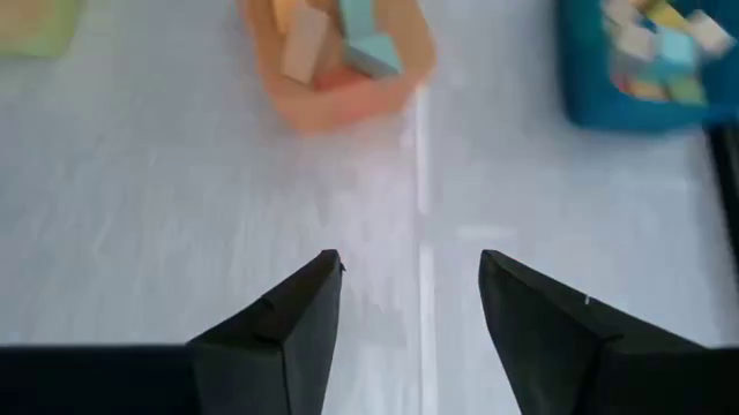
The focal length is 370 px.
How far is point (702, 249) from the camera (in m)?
0.304
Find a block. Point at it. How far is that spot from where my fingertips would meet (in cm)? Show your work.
Where the fingertips would meet: pixel (408, 271), depth ≈ 10.9 cm
Block: pixel (312, 21), depth ≈ 29.9 cm
Ahead = object depth - fingertip depth = 29.9 - 10.9 = 19.0 cm
Right of the fingertips ≈ -5.9 cm
Down from the fingertips ≈ -16.9 cm
Total distance = sqrt(ahead^2 + right^2 + down^2) = sqrt(19.0^2 + (-5.9)^2 + (-16.9)^2) = 26.1 cm
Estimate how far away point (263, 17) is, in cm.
29.5
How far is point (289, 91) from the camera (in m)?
0.289
